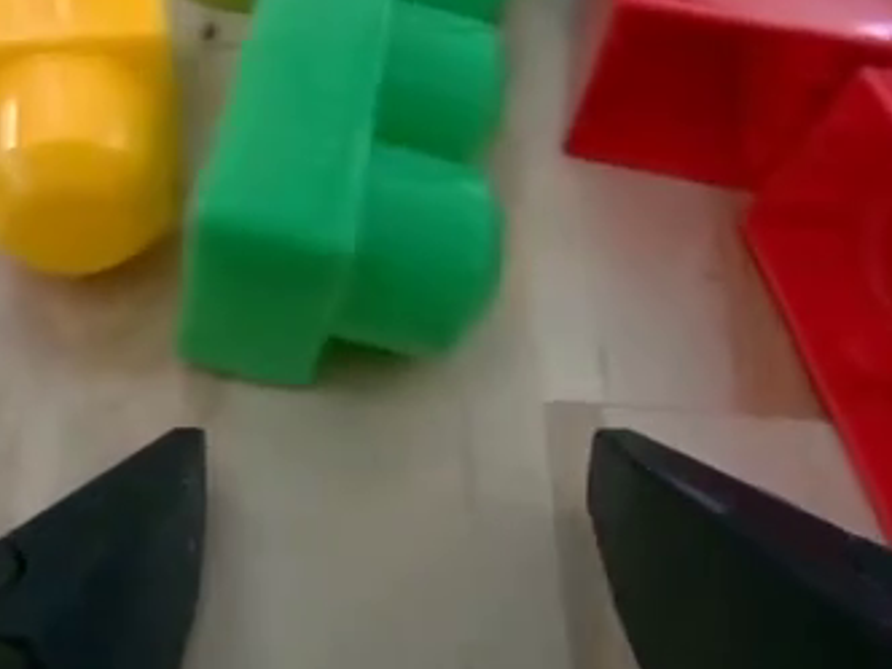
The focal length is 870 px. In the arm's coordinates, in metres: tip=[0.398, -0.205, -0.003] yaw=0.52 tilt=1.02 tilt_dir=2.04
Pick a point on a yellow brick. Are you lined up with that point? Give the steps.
Yellow brick: pixel (47, 71)
Where the gripper would land if lowered straight down: (409, 483)
Error right in the picture ~ -0.049 m
Error up in the picture ~ 0.039 m
Picture right, in the arm's axes = (cos(yaw), sin(yaw)) = (cos(0.52), sin(0.52)) = (0.868, 0.497)
Picture up, in the arm's axes = (-sin(yaw), cos(yaw)) = (-0.497, 0.868)
Move = error right * picture right + error up * picture up = -0.049 * (0.868, 0.497) + 0.039 * (-0.497, 0.868) = (-0.062, 0.009) m
Target = tip + move = (0.398, -0.205) + (-0.062, 0.009) = (0.336, -0.196) m
Length of the move = sqrt((-0.062)**2 + 0.009**2) = 0.063 m
Lined up (within 0.02 m)? 0.063 >= 0.02, so no
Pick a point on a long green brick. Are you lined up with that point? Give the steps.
Long green brick: pixel (342, 124)
Where the gripper would land if lowered straight down: (409, 483)
Error right in the picture ~ -0.011 m
Error up in the picture ~ 0.027 m
Picture right, in the arm's axes = (cos(yaw), sin(yaw)) = (cos(0.52), sin(0.52)) = (0.868, 0.497)
Picture up, in the arm's axes = (-sin(yaw), cos(yaw)) = (-0.497, 0.868)
Move = error right * picture right + error up * picture up = -0.011 * (0.868, 0.497) + 0.027 * (-0.497, 0.868) = (-0.023, 0.018) m
Target = tip + move = (0.398, -0.205) + (-0.023, 0.018) = (0.375, -0.187) m
Length of the move = sqrt((-0.023)**2 + 0.018**2) = 0.029 m
Lined up (within 0.02 m)? 0.029 >= 0.02, so no
